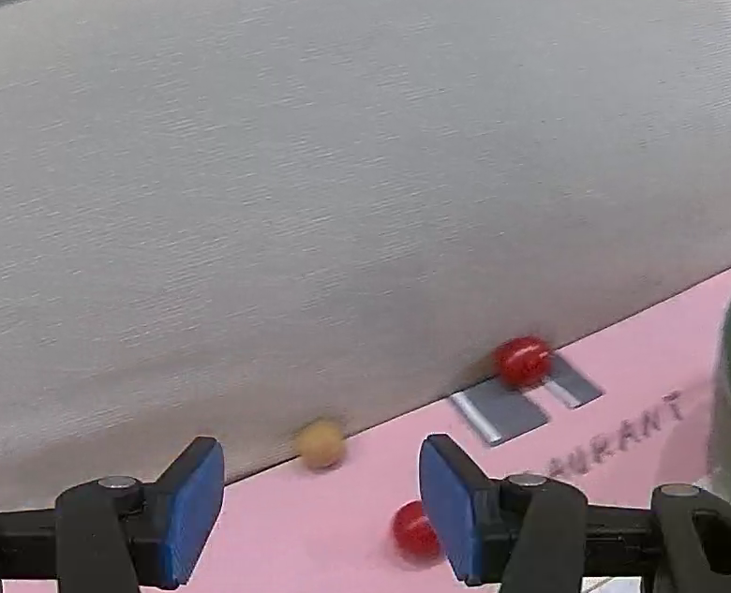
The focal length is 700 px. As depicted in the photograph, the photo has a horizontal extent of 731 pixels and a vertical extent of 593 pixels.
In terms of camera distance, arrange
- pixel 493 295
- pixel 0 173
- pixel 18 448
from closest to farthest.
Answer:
pixel 0 173 < pixel 18 448 < pixel 493 295

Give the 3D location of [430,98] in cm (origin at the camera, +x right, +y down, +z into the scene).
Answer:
(3.5, -10.5, 36.2)

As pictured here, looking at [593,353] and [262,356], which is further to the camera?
[593,353]

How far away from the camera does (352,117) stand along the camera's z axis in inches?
13.82

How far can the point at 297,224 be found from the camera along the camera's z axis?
1.164ft

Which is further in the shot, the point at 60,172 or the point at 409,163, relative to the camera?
the point at 409,163

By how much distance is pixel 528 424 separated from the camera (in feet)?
1.266

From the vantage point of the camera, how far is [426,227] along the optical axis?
1.243 feet

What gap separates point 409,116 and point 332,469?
7.78 inches

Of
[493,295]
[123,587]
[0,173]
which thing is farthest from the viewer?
[493,295]

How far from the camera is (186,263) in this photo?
0.342 m

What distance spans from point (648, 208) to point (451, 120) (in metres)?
0.157

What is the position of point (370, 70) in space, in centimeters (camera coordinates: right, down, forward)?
(0.3, -11.6, 34.9)

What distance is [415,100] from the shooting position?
0.359 meters

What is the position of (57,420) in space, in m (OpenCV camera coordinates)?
(-0.162, 0.066, 0.341)

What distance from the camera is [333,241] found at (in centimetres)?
36.3

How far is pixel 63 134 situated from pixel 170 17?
78mm

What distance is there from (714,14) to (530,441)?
0.317 metres

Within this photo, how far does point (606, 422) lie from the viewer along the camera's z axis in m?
0.377

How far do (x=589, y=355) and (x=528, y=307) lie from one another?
0.052 meters

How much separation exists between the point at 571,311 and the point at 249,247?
0.687 feet

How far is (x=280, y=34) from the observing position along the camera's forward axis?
33.2cm

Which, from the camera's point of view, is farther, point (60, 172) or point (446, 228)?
point (446, 228)
